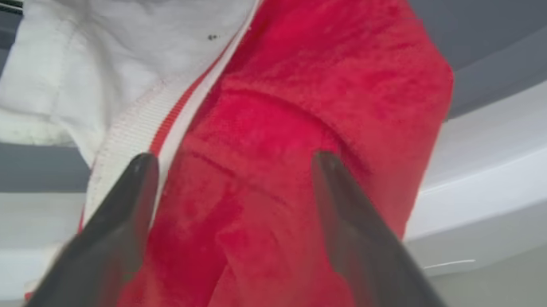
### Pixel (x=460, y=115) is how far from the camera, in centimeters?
16.3

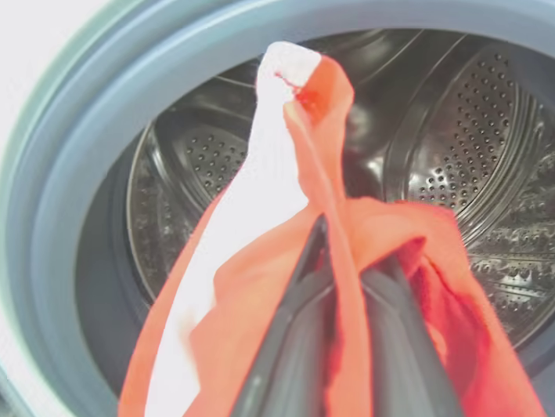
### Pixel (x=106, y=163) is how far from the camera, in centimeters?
16.9

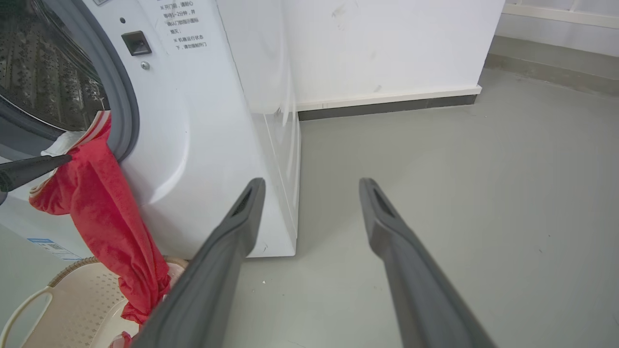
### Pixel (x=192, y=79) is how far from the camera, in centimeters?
25.2

